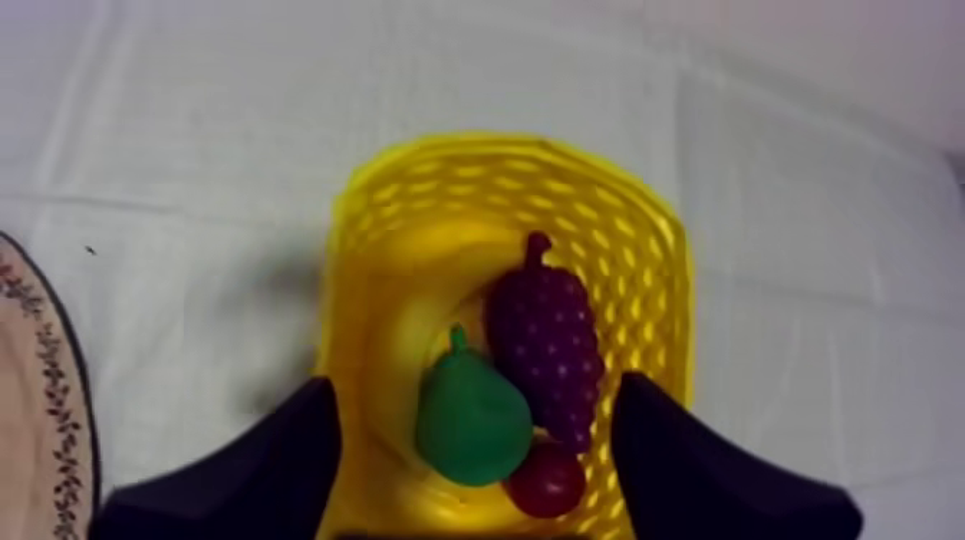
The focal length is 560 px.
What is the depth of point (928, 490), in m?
0.43
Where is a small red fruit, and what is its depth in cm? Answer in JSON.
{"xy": [549, 480], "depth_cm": 26.5}
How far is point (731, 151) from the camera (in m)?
0.43
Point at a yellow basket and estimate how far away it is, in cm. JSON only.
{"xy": [503, 150], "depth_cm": 26.4}
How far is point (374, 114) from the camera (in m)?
0.35
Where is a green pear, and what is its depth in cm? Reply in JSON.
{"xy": [471, 425], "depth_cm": 26.3}
